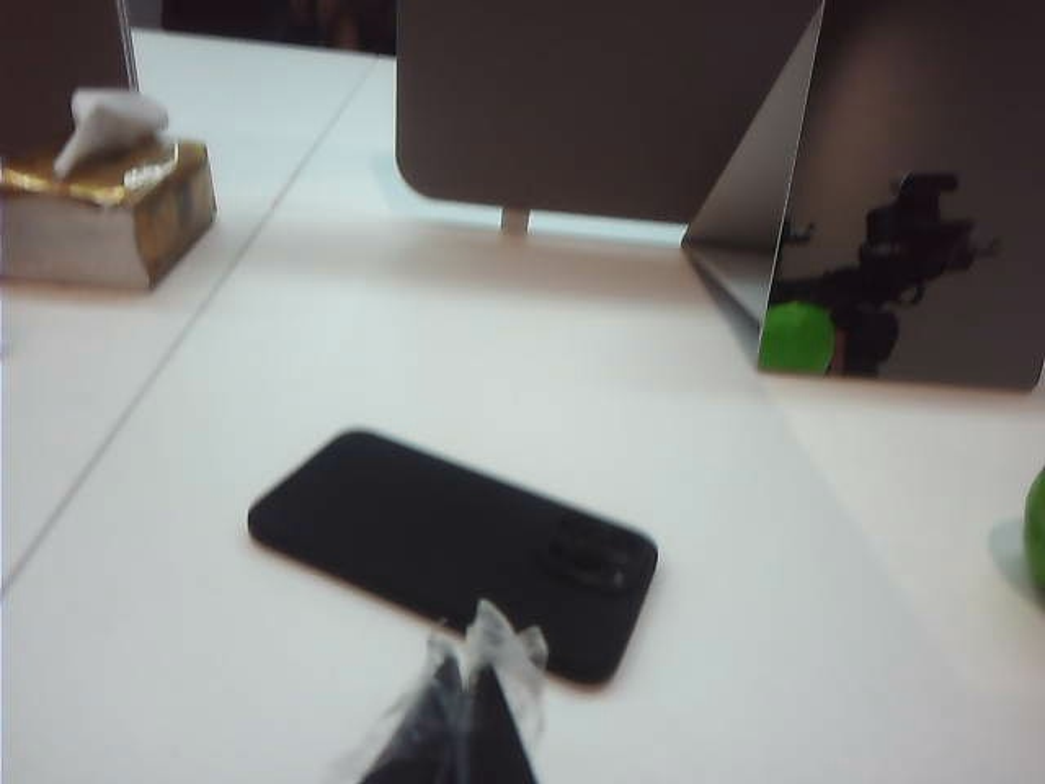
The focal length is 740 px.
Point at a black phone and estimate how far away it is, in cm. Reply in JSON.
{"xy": [436, 538], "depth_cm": 30.6}
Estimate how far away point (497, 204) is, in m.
0.62
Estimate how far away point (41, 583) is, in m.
0.28
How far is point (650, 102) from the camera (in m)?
0.58
